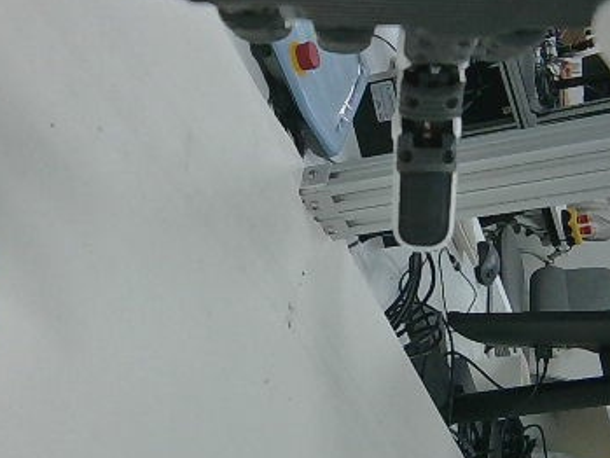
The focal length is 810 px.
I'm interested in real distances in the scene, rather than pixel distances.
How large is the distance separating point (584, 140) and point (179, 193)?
12.80 inches

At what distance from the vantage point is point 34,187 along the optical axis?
1.318 feet

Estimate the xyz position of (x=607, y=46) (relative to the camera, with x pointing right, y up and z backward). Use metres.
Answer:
(0.033, 0.020, -0.086)

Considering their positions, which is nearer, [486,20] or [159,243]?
[486,20]

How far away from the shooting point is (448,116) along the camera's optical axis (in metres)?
0.215

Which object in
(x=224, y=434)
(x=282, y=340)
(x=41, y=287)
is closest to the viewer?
(x=41, y=287)

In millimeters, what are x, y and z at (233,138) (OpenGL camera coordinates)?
(-52, 66, -594)

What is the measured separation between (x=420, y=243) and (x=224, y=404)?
332 mm

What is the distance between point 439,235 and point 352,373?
0.522 metres

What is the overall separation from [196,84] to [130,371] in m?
0.208

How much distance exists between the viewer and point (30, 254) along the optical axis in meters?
0.393

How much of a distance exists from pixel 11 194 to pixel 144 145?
11.6cm

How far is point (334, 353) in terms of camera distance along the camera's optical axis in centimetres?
70.7

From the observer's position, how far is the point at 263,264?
61.0 cm

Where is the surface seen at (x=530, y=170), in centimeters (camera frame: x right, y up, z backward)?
(18.4, 4.8, -65.1)

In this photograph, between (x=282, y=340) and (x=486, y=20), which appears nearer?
(x=486, y=20)

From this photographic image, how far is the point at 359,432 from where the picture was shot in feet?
2.406

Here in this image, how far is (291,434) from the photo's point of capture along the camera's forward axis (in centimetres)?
61.5

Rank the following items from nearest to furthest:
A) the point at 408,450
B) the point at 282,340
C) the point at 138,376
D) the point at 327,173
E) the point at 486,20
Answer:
1. the point at 486,20
2. the point at 138,376
3. the point at 282,340
4. the point at 327,173
5. the point at 408,450

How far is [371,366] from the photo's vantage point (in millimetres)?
788

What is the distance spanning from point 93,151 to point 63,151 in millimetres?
23

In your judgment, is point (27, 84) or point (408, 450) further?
point (408, 450)

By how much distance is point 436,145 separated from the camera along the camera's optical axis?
8.79 inches
